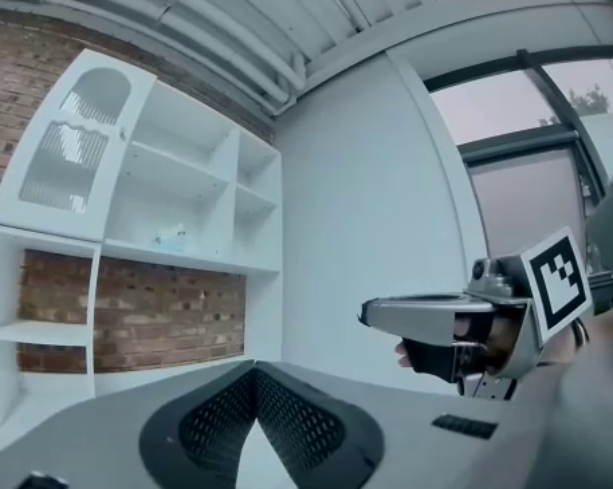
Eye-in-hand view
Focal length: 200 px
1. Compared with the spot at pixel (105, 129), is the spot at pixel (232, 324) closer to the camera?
Nope
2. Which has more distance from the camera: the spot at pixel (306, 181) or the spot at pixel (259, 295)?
The spot at pixel (306, 181)
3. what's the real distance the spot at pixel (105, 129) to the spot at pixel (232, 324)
Approx. 101.6 cm
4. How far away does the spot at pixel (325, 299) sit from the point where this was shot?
Approx. 105.0 cm
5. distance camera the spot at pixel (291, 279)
Approx. 117.9 cm
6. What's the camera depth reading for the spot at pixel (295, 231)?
Approx. 124.2 cm
